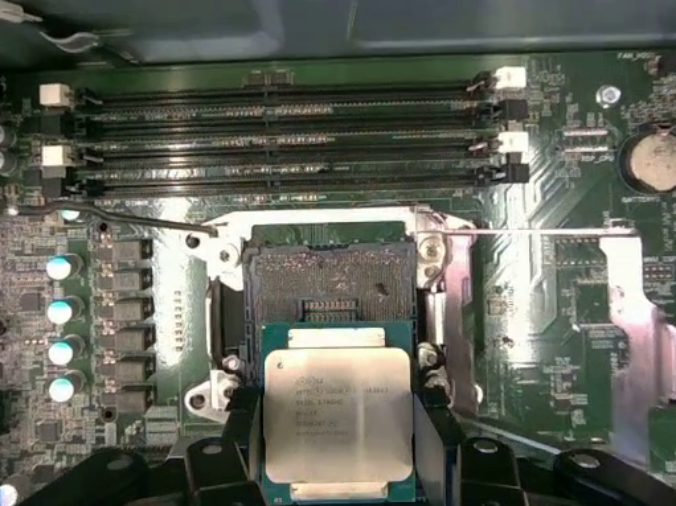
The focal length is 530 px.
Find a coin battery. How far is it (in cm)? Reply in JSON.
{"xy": [656, 160], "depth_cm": 17.5}
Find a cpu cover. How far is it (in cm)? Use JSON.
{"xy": [458, 313], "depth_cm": 17.2}
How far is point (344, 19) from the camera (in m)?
0.155
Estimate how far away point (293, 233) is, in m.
0.182
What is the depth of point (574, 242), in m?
0.181
